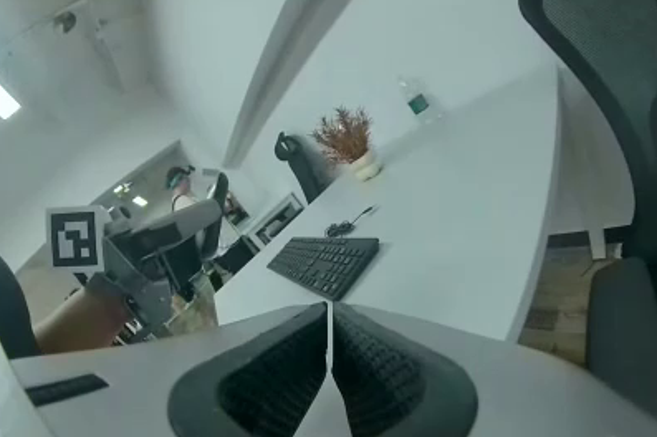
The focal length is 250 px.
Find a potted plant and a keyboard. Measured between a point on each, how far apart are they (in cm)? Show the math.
Potted plant: at (341, 136), depth ≈ 79.9 cm
Keyboard: at (326, 265), depth ≈ 45.4 cm
Offset across the image ≈ 31.0 cm
Depth offset = 79.9 - 45.4 = 34.5 cm
Distance = √(offset across the image² + depth offset²) = √(31.0² + 34.5²) = 46.4 cm
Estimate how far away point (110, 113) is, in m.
2.503
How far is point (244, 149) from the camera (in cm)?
249.6
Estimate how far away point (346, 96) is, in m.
1.170
